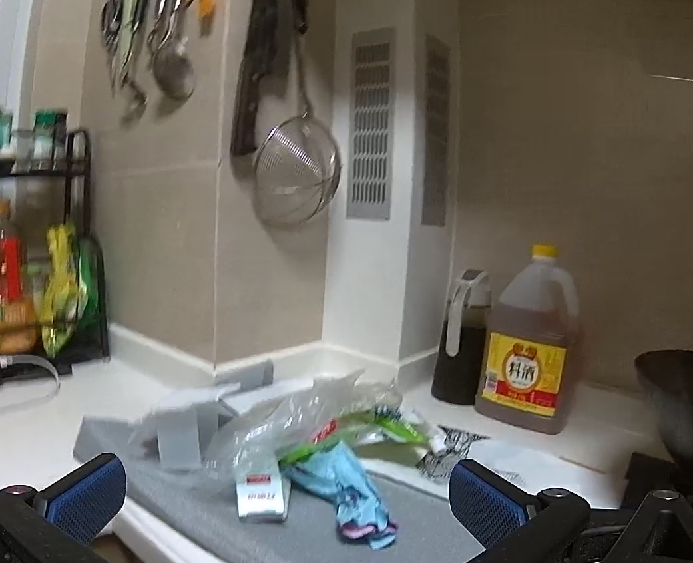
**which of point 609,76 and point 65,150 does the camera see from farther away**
Point 65,150

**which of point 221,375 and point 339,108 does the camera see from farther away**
Point 339,108

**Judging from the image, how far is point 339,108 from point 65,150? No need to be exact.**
50 cm

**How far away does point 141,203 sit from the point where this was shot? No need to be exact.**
74 cm

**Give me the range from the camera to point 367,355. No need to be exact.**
78 cm

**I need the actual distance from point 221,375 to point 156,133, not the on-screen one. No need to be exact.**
38 cm

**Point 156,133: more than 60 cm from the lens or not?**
Yep

